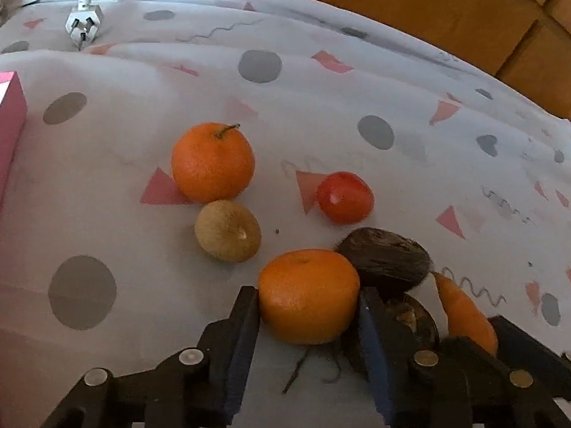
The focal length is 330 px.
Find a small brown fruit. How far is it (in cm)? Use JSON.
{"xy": [228, 233], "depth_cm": 12.4}
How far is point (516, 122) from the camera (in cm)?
35.6
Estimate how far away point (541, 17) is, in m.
0.306
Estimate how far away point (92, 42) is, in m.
0.192
